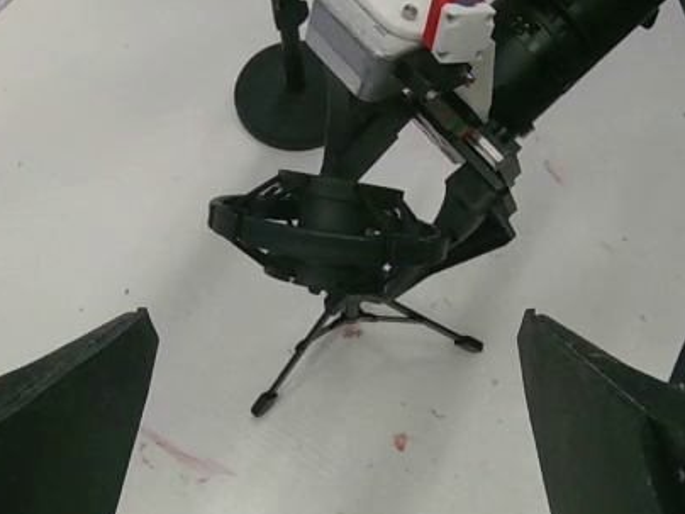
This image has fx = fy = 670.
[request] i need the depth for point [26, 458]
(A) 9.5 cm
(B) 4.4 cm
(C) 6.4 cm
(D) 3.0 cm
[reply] (A)
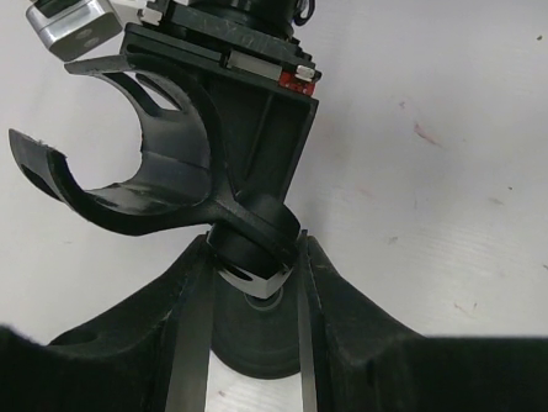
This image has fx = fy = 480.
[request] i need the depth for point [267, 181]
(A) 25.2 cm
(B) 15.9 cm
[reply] (A)
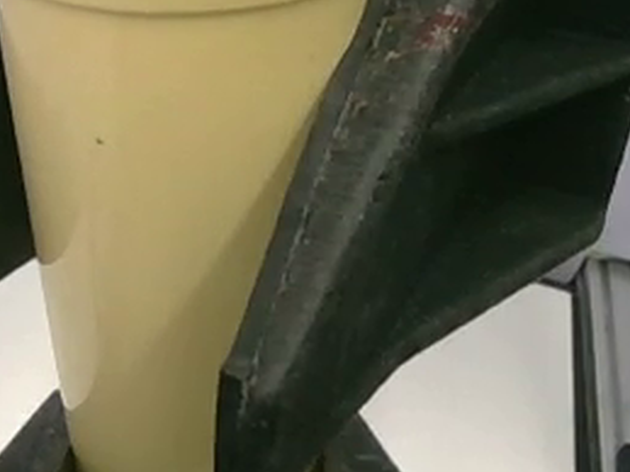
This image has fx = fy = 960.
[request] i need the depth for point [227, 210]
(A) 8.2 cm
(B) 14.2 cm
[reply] (A)
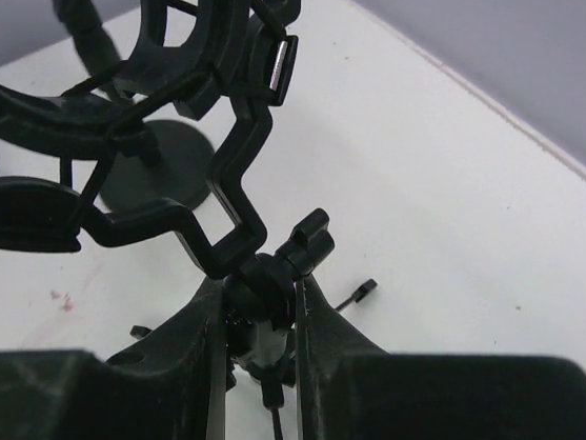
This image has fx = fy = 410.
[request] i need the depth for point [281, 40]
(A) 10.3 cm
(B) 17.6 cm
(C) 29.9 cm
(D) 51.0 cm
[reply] (A)
